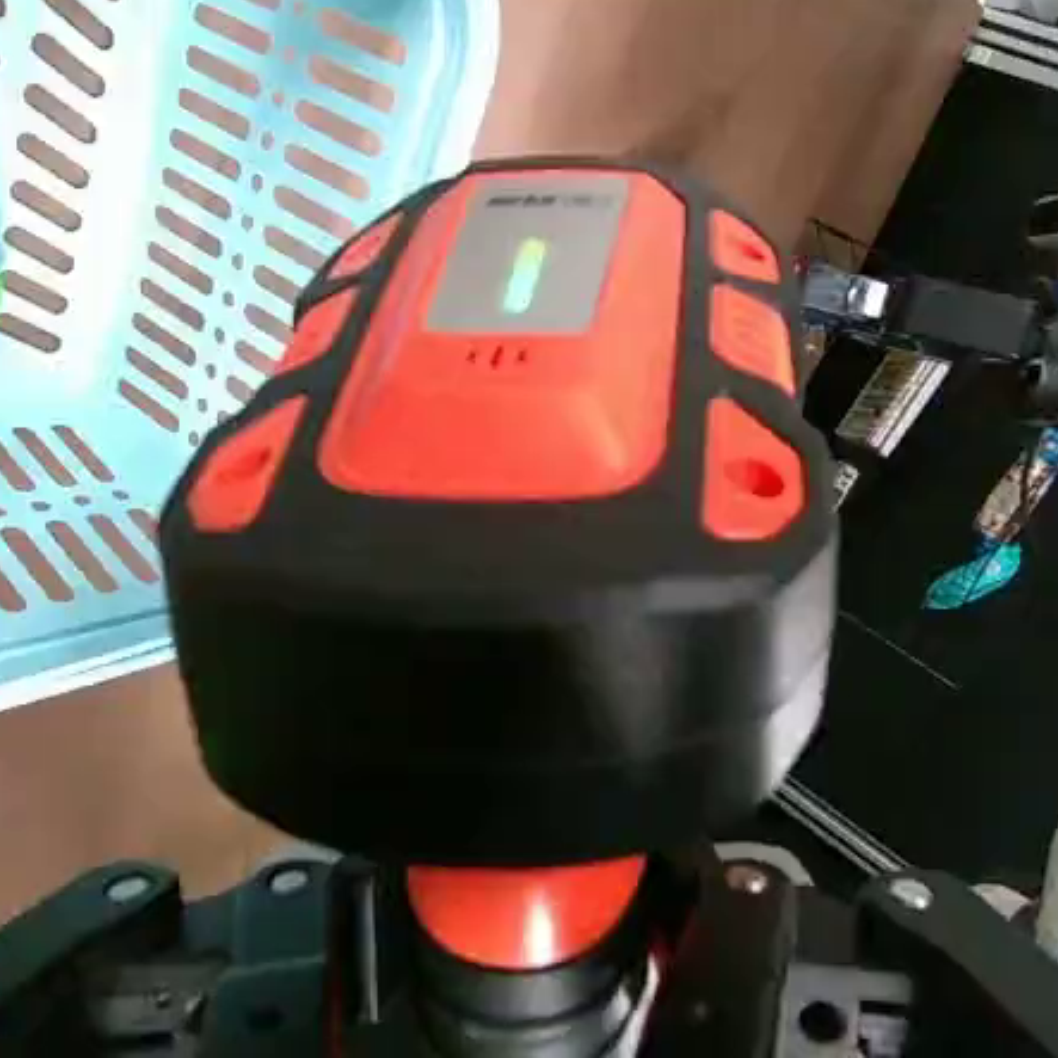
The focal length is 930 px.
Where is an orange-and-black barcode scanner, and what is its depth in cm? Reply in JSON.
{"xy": [500, 555], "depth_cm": 7.2}
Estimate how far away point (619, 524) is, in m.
0.074
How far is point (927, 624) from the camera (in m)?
1.305
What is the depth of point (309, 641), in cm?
7.1
